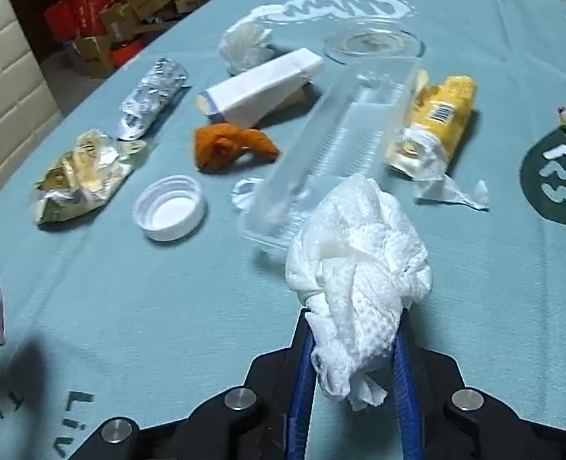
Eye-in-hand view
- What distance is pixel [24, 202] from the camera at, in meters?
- approx. 0.269 m
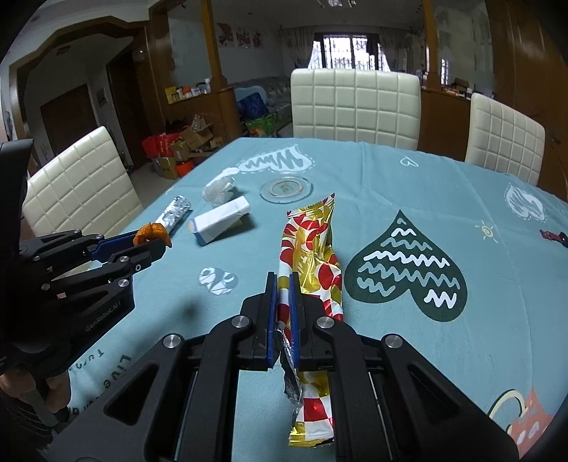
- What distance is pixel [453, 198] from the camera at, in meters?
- approx. 0.295 m
